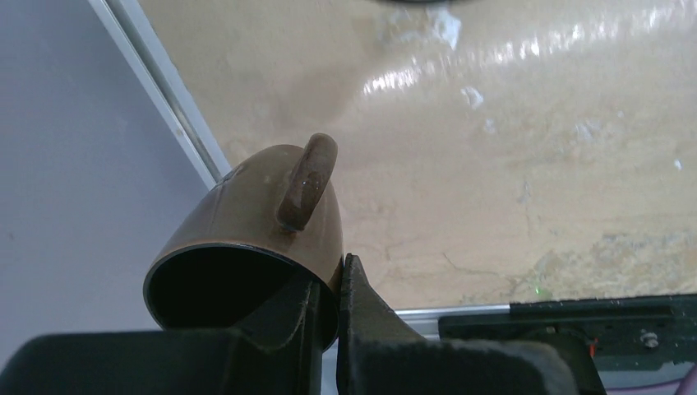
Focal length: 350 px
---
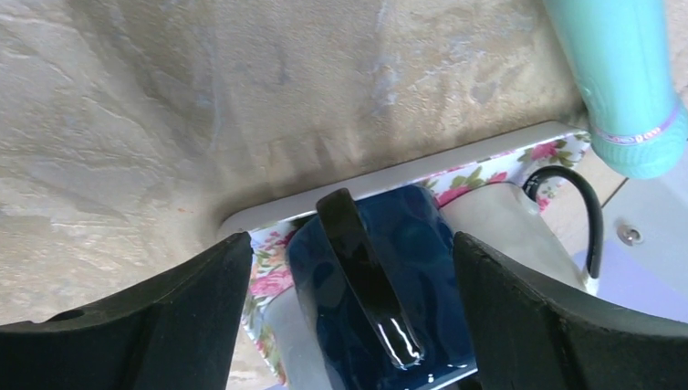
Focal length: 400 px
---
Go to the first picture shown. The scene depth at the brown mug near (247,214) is 11.1 cm.
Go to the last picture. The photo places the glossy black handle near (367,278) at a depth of 14.4 cm.
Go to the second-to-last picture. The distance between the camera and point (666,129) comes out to 20.1 cm.
